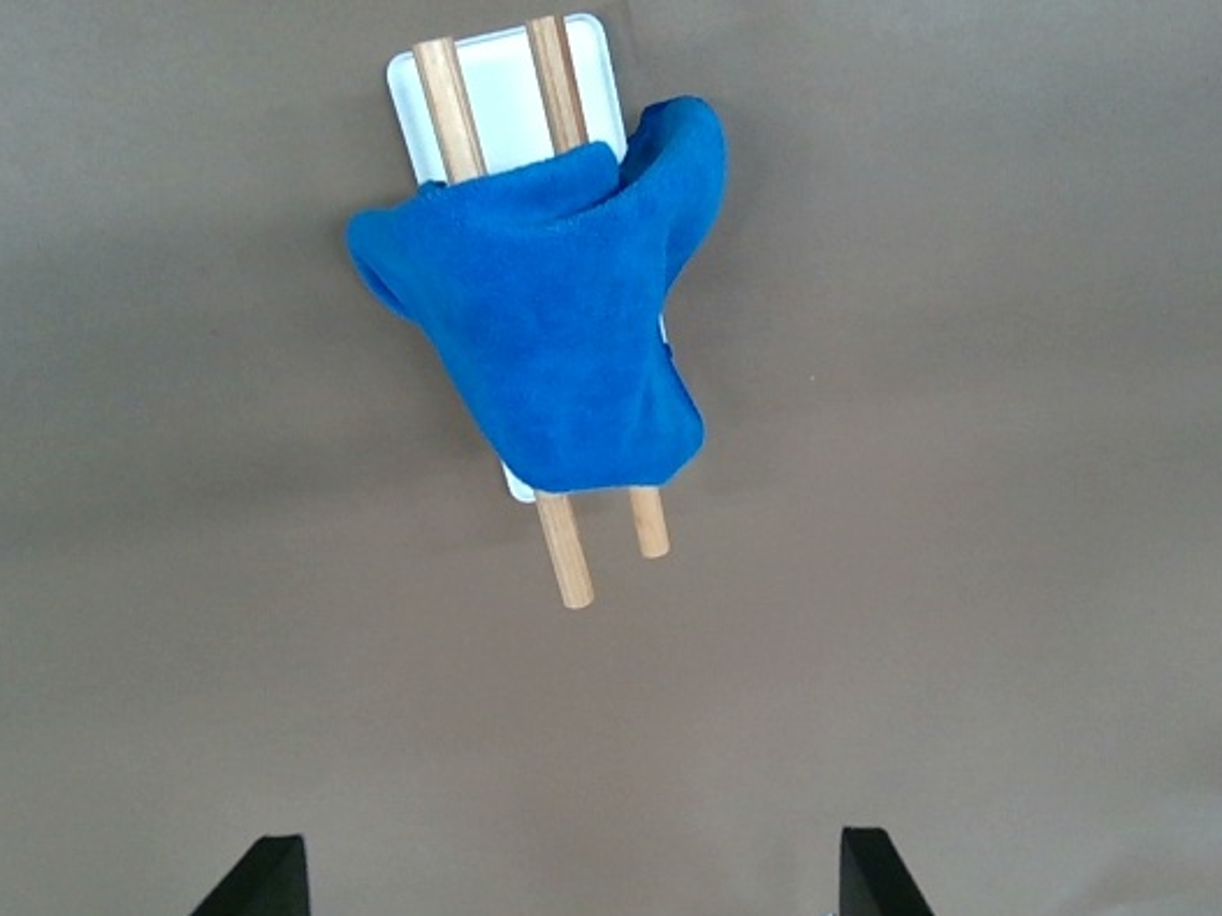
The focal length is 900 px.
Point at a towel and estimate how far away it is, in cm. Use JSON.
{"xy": [532, 274], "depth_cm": 33.3}
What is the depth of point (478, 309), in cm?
33.9
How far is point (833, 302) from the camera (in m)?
0.502
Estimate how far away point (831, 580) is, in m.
0.579
